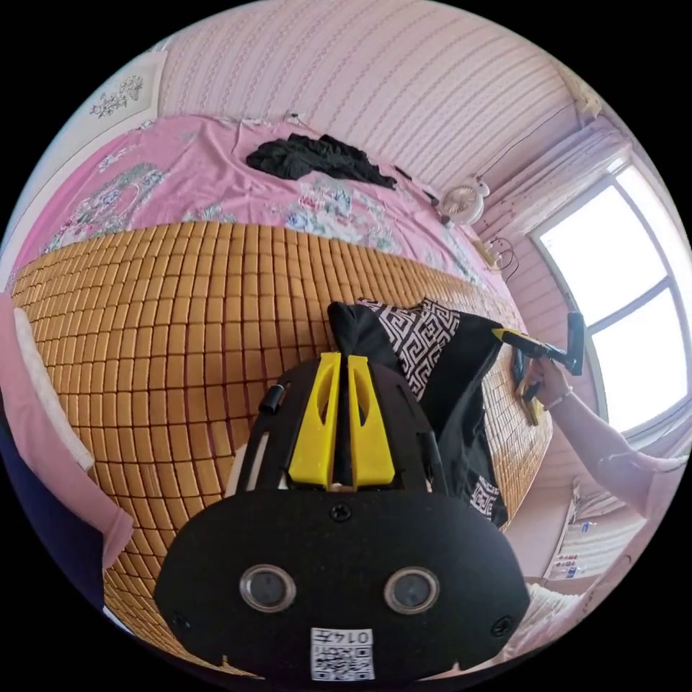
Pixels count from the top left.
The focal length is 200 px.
Please give distance of the point at 474,249 from the point at 272,212.
A: 396.4 centimetres B: 645.1 centimetres C: 149.7 centimetres D: 243.6 centimetres
C
Is the point at 218,274 further away from the camera than the point at 481,224?
A: Yes B: No
B
How far from the camera would you say the point at 474,249 is?
A: 1164.6 centimetres B: 128.5 centimetres C: 267.9 centimetres D: 558.5 centimetres
B
